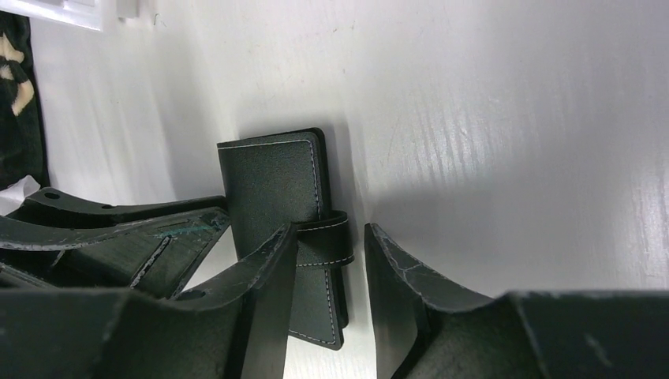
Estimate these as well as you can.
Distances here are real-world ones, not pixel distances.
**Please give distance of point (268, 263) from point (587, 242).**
95 mm.

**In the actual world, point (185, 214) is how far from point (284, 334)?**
114 mm.

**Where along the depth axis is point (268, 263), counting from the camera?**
96 mm.

